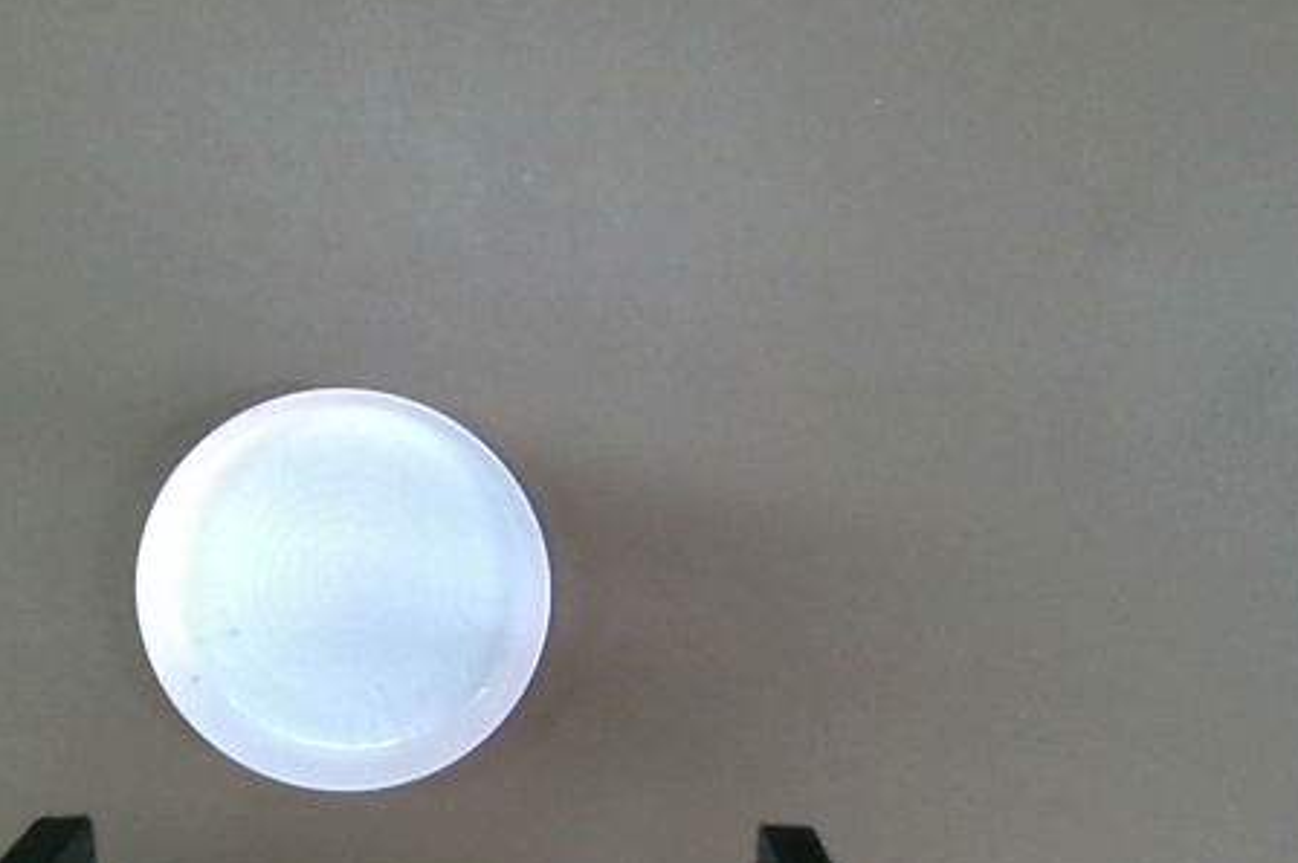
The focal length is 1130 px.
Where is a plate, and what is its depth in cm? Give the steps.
Position in the image: (340, 554)
Endpoints: (137, 589), (549, 589)
Apparent span = 549 - 137 = 412 px
Actual span ≈ 18.5 cm
Depth = focal length × actual span / apparent span = 1130 × 18.5 / 412 = 50.7 cm
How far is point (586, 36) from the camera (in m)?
0.493
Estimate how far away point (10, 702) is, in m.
0.524
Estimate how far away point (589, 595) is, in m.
0.523
